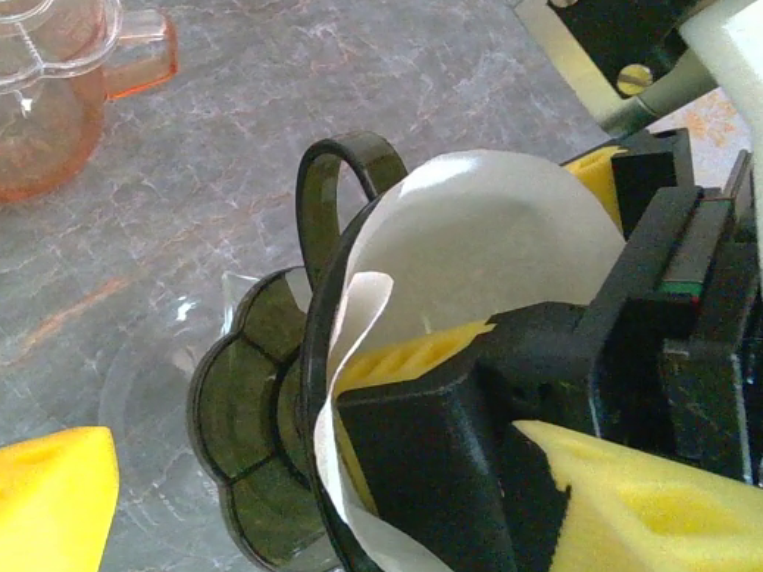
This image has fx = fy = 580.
With x increasing to the right across the image, is the x-coordinate of the white coffee filter at <499, 238> greater than that of the dark green dripper at <256, 430>? Return JSON. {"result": "yes"}
To slide the dark green dripper at <256, 430> toward the white coffee filter at <499, 238>, which way should I push it, left or right, from the camera's view? Return JSON. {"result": "right"}
